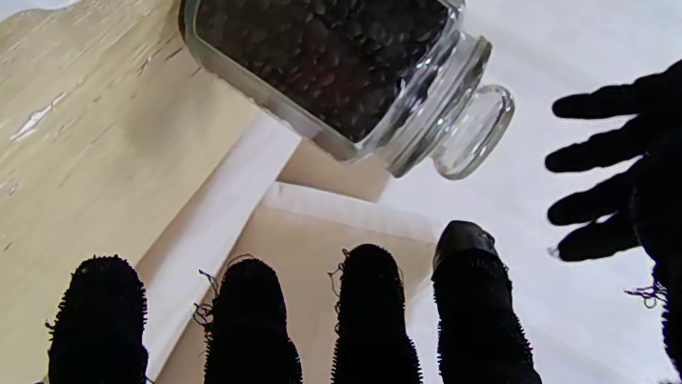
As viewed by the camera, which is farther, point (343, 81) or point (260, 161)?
point (260, 161)

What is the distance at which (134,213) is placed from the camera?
43.9 cm

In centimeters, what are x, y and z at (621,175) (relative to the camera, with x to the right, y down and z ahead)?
(17.6, -1.0, 31.6)

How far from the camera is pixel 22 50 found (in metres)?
0.18

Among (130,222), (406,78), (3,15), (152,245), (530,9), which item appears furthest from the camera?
(530,9)

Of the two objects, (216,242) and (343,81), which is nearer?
(343,81)

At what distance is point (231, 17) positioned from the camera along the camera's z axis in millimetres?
252

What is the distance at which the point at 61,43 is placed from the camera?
199 millimetres

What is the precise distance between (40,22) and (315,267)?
0.44 m

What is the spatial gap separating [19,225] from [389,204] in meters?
0.42

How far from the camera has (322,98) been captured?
262 mm

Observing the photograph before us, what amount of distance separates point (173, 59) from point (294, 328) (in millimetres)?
351

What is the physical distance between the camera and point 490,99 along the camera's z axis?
0.28 meters

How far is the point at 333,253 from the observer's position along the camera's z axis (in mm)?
601

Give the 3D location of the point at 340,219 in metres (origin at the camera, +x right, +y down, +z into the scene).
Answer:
(0.001, 0.030, 0.614)

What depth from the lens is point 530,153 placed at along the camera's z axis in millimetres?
681

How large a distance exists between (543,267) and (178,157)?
17.35 inches

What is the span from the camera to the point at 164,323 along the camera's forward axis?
0.56 meters

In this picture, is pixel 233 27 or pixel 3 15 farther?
pixel 233 27

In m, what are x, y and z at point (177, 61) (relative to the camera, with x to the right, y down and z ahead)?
(-0.096, -0.077, 0.307)

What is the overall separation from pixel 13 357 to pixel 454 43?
37.6 cm

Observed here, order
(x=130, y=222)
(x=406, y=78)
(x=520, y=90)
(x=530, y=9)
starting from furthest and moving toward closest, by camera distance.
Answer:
1. (x=530, y=9)
2. (x=520, y=90)
3. (x=130, y=222)
4. (x=406, y=78)

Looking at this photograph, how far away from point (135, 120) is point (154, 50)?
0.183ft
